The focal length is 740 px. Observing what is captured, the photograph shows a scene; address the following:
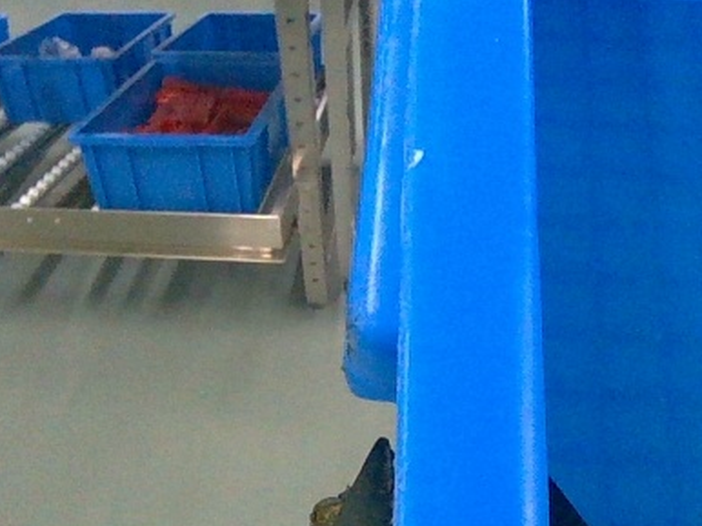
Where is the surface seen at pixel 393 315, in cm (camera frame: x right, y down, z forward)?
(0.5, 0.6, 8.4)

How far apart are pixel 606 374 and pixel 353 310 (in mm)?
173

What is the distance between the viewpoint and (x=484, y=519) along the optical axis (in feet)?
0.220

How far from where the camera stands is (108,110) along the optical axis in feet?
5.006

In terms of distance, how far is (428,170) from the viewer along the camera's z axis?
8.2cm

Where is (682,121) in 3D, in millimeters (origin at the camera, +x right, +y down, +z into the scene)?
(124, -53, 273)

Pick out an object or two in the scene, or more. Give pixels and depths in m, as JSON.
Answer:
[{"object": "red-filled crate", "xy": [188, 141], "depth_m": 1.340}]

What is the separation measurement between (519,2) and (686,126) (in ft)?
0.685

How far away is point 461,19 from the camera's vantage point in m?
0.091

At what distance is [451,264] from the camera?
77 mm

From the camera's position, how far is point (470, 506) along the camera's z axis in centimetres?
6.8

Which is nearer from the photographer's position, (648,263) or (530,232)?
(530,232)

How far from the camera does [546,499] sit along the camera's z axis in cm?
6.9

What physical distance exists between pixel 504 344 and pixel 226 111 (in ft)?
5.360

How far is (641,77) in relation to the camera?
28.1cm

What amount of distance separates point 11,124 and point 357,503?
2.040m

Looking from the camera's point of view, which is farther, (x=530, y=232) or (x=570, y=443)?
(x=570, y=443)
